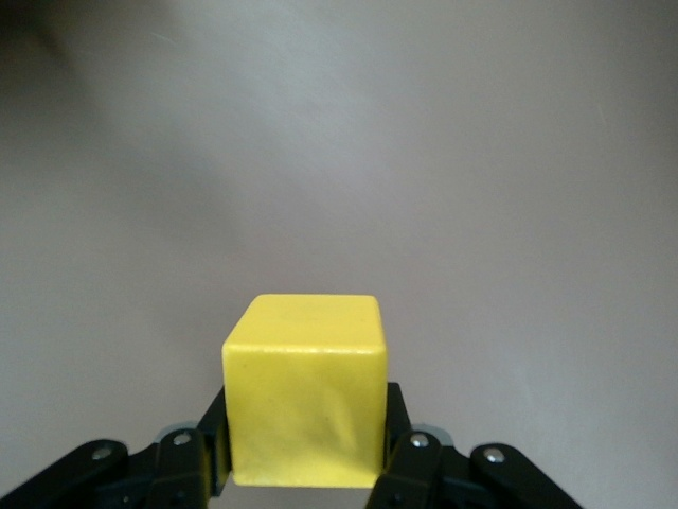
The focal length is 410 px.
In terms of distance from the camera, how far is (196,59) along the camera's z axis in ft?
0.998

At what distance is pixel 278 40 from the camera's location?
0.306 metres

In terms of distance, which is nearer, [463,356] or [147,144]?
[147,144]

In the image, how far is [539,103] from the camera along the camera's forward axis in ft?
1.051

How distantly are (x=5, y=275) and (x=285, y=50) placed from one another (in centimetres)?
27.2

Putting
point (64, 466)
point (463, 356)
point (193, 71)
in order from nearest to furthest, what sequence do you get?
point (64, 466), point (193, 71), point (463, 356)

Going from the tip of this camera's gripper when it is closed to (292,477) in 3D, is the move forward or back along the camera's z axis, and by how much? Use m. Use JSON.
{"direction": "back", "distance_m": 0.031}

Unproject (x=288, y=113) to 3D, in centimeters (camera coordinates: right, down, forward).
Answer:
(-4.0, -10.8, 31.1)

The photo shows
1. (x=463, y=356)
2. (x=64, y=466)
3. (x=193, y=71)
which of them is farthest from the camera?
(x=463, y=356)

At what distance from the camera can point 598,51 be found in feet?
1.051

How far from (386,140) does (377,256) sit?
89mm

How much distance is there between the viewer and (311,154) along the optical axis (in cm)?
31.4

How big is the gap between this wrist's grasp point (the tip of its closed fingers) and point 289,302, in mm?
42

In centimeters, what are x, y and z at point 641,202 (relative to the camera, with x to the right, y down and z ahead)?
(24.4, -4.4, 33.0)

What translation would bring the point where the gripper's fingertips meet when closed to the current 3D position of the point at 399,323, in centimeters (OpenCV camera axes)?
(5.7, -0.6, 16.3)

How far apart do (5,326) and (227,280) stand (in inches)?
6.78

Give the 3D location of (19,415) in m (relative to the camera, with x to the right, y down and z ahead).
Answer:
(-0.251, 0.124, 0.316)

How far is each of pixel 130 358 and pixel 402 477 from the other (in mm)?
287

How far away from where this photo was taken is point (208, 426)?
4.88 inches

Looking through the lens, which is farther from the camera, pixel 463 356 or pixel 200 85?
pixel 463 356

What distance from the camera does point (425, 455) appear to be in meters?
0.108

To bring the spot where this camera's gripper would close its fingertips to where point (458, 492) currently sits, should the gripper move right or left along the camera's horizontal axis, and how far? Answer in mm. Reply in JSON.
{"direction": "right", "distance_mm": 40}

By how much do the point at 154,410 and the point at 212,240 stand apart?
5.64 inches

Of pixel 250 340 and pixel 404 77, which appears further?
pixel 404 77

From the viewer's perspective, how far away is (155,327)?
1.040 ft

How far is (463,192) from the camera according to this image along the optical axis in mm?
322

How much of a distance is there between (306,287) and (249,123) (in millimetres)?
133
